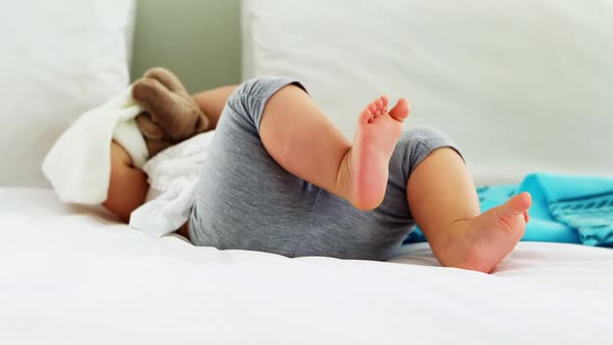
Q: The baby is how far from the camera? (in m)
A: 1.1 m
Q: Which is the far one, the brown plush toy or the point at (x=511, y=56)?
A: the point at (x=511, y=56)
Q: Could you tell me how far apart the baby @ (x=328, y=183) and the brown plush toy @ (x=166, y=110) really are? (in m)
A: 0.4 m
Q: What's the camera's distance to the point at (x=283, y=97)? (in m)
A: 1.2 m
